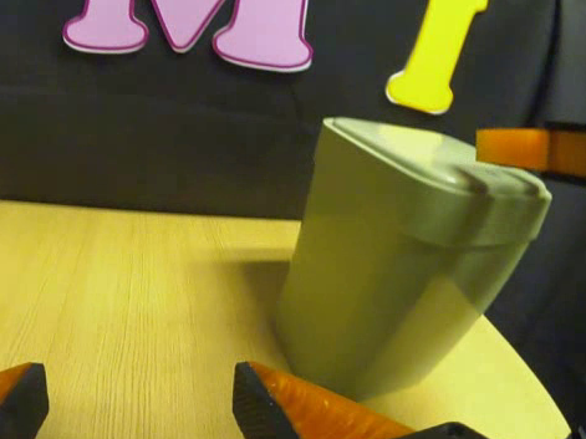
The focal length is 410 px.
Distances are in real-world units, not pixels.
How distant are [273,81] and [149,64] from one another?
0.605ft

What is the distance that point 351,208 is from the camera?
339mm

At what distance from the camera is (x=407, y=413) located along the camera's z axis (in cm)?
42.4

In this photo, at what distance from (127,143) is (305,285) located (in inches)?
14.37

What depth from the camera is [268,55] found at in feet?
1.748

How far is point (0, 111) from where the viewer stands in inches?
17.80

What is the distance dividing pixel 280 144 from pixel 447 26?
0.386 meters

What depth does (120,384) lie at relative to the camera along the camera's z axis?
35.6cm

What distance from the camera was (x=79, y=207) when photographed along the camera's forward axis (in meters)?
0.616

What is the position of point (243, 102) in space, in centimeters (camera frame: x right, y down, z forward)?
(-6.7, -19.9, 57.7)

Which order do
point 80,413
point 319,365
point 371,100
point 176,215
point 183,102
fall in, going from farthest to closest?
point 176,215, point 371,100, point 183,102, point 319,365, point 80,413

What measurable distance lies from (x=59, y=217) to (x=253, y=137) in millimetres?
367

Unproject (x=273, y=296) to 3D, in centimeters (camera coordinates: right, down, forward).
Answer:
(-2.5, 12.6, 57.5)

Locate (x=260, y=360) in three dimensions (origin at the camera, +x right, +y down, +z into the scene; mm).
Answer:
(-28, 189, 454)

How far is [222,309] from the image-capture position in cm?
52.1

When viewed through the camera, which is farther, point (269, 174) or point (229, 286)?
point (269, 174)

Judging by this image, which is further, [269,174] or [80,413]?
[269,174]

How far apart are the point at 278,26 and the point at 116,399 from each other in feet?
1.865

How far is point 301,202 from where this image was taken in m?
0.759

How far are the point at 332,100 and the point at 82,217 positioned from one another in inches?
18.88

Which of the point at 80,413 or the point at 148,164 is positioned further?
the point at 148,164

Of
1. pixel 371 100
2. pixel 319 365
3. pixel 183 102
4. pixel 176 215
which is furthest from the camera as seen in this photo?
pixel 176 215

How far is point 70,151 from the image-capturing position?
53.9cm
